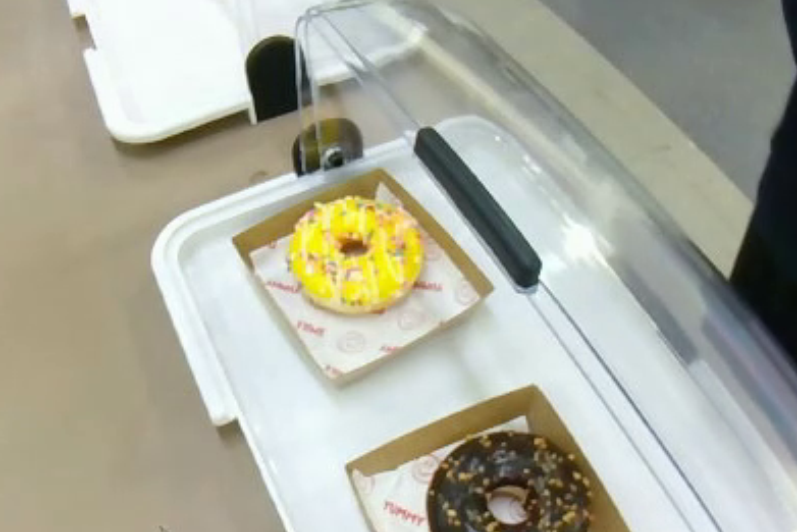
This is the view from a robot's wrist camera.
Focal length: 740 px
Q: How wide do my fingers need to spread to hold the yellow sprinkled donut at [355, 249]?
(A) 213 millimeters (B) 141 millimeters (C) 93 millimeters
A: (C)
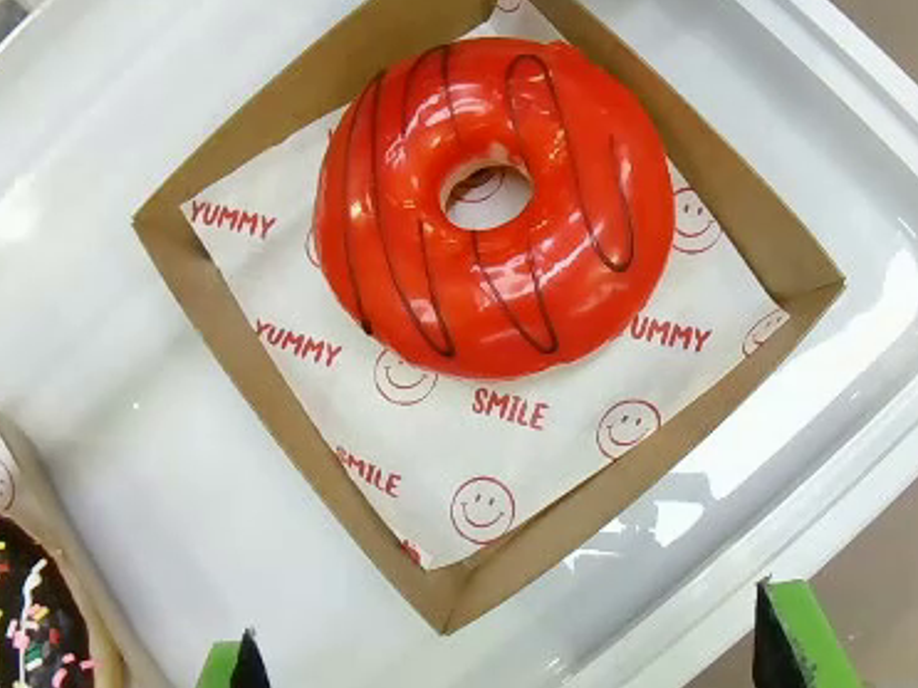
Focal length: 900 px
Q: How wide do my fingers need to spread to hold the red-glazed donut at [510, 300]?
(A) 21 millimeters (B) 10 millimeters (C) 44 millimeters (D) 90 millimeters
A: (D)
